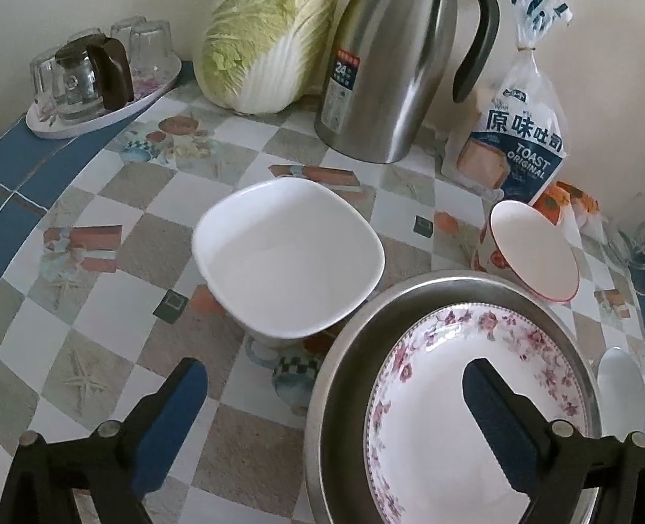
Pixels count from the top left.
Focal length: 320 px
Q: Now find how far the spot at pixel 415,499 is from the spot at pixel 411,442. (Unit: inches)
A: 1.4in
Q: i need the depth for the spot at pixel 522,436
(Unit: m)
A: 0.063m
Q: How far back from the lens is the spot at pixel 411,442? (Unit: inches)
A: 6.5in
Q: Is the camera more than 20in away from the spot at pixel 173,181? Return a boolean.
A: false
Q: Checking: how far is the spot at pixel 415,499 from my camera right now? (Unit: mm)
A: 141mm
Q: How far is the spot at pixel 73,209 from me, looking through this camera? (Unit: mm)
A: 246mm
